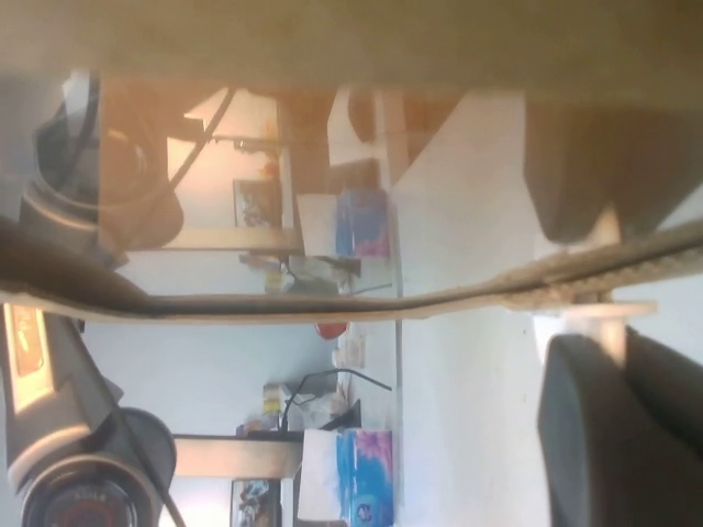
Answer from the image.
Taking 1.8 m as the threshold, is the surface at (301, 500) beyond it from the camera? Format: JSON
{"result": false}

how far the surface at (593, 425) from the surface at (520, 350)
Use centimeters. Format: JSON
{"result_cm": 46.0}

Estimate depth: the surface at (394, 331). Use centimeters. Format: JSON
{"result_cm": 96.4}

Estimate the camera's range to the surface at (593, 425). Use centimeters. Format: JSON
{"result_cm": 9.0}

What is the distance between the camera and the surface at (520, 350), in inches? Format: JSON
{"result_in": 21.0}

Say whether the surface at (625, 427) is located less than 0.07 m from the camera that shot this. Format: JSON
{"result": false}

